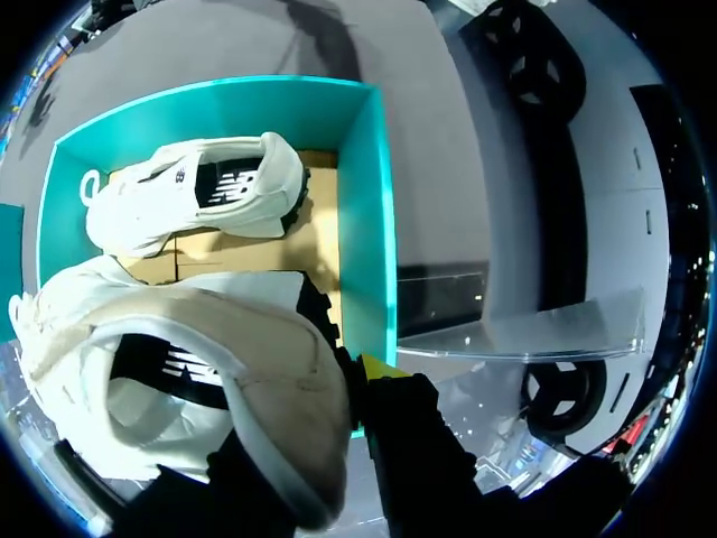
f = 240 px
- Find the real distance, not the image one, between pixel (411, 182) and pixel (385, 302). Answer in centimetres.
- Around 22.7 cm.
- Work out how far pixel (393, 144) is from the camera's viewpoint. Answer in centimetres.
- Around 31.4 cm.
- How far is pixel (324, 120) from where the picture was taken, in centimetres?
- Around 20.6 cm.
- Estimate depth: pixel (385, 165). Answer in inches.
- Around 6.4 in.
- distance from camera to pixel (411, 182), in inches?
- Around 12.8 in.
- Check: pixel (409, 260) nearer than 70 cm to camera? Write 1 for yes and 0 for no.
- 1
